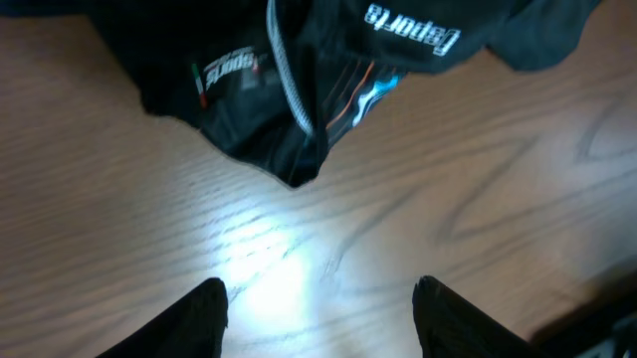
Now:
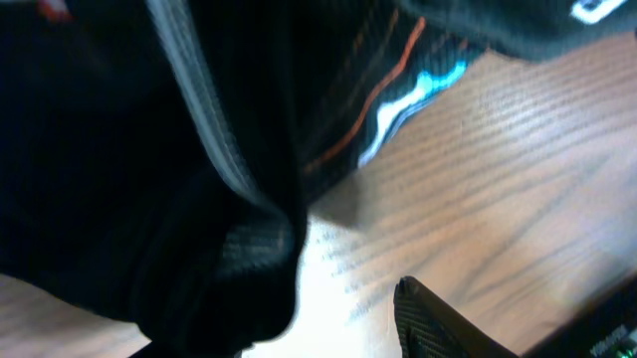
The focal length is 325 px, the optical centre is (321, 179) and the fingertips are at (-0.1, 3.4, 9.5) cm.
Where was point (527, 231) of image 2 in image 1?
[488, 186]
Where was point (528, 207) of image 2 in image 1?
[480, 167]
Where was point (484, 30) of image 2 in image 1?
[397, 61]
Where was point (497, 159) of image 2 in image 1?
[441, 131]
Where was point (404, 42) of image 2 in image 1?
[365, 71]
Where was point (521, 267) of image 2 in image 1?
[494, 217]
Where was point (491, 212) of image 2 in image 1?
[450, 167]
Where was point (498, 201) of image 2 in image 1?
[453, 160]
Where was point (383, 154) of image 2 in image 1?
[365, 120]
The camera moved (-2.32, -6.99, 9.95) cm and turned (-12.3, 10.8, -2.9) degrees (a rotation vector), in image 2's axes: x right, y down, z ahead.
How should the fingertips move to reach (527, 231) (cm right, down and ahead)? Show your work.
In image 1: (488, 186)
Lens distortion: small
With the camera's turn undone = (488, 186) rotated by (12.3, -10.8, 2.9) degrees = (420, 124)
Parallax in x = 420 − 527 = -107 px
Pixels from centre = 420 − 321 = 99 px
Depth = (focal length × move right − pixels from centre × move ahead) ÷ parallax = (325 × (-2.32) − 99 × 9.95) ÷ (-107) = (-754 − 985.05) ÷ (-107) = -1739.05 ÷ (-107) = 16.3 cm
Right of the camera ≈ 10.5 cm
Down from the camera ≈ 2.6 cm
Offset = (right, down, depth) − fingertips = (10.5, 2.6, 16.3) − (-0.1, 3.4, 9.5) = (10.6, -0.8, 6.8) cm
Is that point where the fingertips would close? no
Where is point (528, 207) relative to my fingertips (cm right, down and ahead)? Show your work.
In image 1: (480, 167)
Lens distortion: small
With the camera's turn undone = (480, 167) rotated by (12.3, -10.8, 2.9) degrees = (415, 105)
Parallax in x = 415 − 528 = -113 px
Pixels from centre = 415 − 321 = 94 px
Depth = (focal length × move right − pixels from centre × move ahead) ÷ parallax = (325 × (-2.32) − 94 × 9.95) ÷ (-113) = (-754 − 935.3) ÷ (-113) = -1689.3 ÷ (-113) = 14.9 cm
Right of the camera = (x − centre x) × depth ÷ focal length = (528 − 321) × 14.9 ÷ 325 = 9.5 cm
Down from the camera = (y − centre y) × depth ÷ focal length = (207 − 179) × 14.9 ÷ 325 = 1.3 cm
Offset = (right, down, depth) − fingertips = (9.5, 1.3, 14.9) − (-0.1, 3.4, 9.5) = (9.6, -2.1, 5.4) cm
Is that point where the fingertips would close? no
